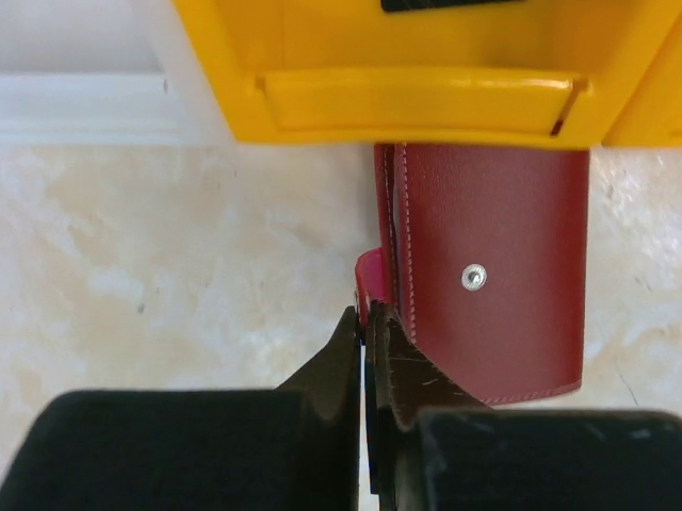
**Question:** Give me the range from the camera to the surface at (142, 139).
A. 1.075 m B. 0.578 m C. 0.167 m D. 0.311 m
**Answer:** C

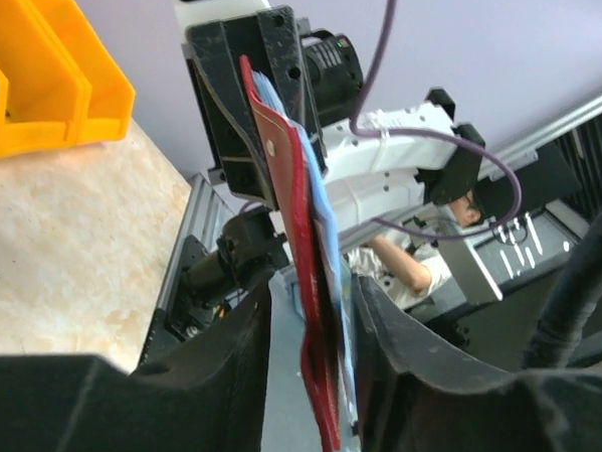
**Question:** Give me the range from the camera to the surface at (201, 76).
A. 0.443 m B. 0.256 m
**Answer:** B

